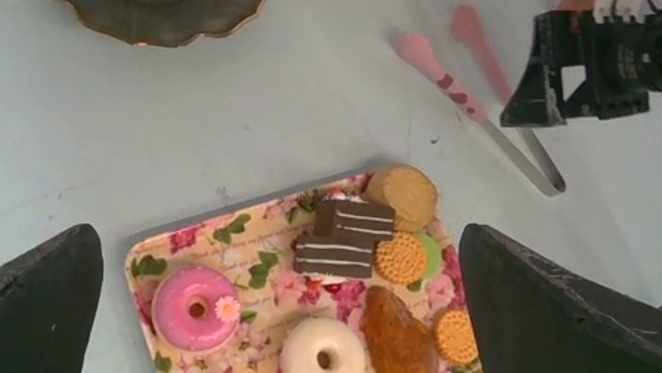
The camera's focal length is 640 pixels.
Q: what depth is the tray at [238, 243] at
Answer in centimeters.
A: About 55.0 cm
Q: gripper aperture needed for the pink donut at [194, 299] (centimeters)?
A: About 6.6 cm
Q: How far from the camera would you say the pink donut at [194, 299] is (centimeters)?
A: About 50.0 cm
